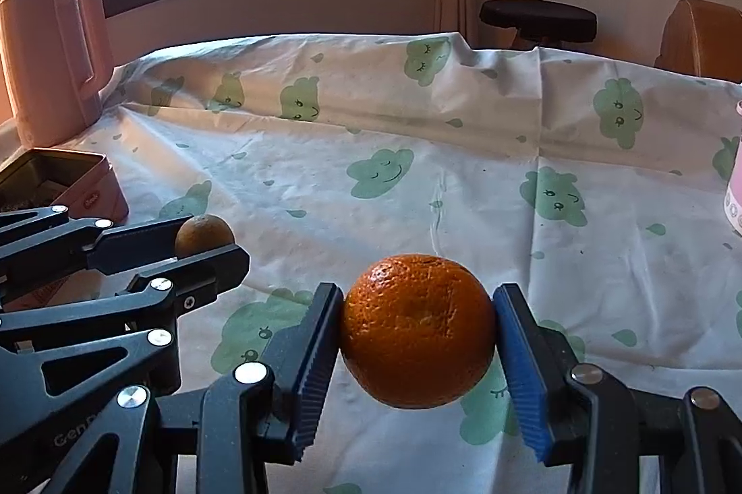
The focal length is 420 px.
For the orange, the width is 41 mm.
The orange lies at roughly 99 mm from the camera.
